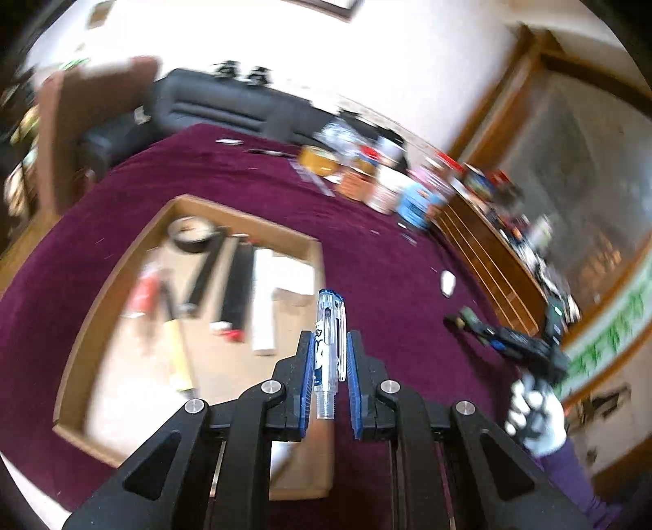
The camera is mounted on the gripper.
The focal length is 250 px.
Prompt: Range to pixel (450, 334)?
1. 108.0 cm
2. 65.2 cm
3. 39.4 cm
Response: 3

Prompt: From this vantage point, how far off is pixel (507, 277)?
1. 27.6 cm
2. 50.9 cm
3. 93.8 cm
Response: 3

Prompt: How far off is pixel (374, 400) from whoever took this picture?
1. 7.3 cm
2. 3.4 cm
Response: 1

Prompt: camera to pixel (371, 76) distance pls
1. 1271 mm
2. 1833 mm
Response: 1

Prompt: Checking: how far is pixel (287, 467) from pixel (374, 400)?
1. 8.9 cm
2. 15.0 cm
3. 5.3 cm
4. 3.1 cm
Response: 2

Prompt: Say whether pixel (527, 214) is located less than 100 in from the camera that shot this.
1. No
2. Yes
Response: 2

